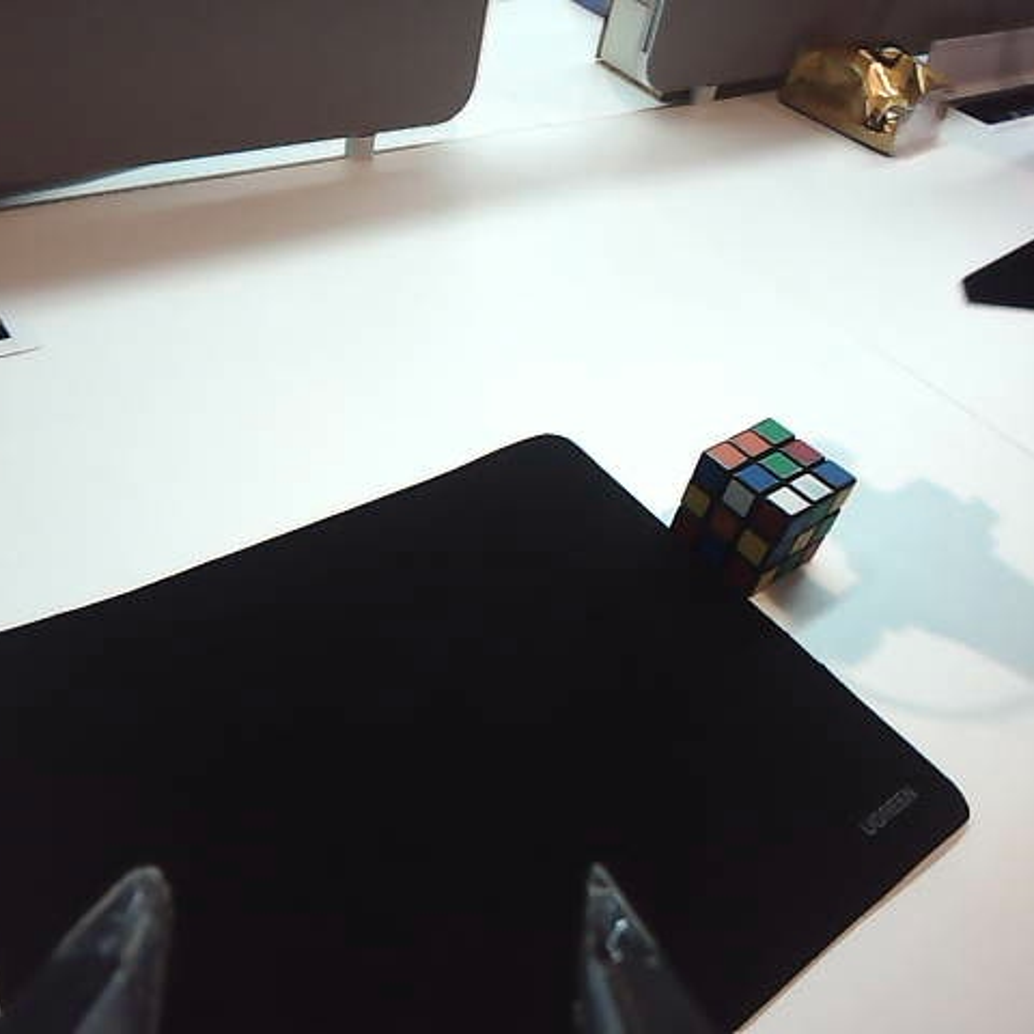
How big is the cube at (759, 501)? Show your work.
Real size: about 7.7 cm
Edge pixels: (713, 565), (801, 443)
Apparent size = sqrt((801 - 713)^2 + (565 - 443)^2) = 150 px
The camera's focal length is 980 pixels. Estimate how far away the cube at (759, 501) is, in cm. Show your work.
Depth = focal length * real size / apparent size = 980 * 7.7 / 150 = 50.3 cm
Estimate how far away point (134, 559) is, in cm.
45.7
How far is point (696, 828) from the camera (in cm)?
39.9
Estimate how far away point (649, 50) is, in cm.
90.2
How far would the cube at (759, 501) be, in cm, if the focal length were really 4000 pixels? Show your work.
Depth = focal length * real size / apparent size = 4000 * 7.7 / 150 = 205.3 cm
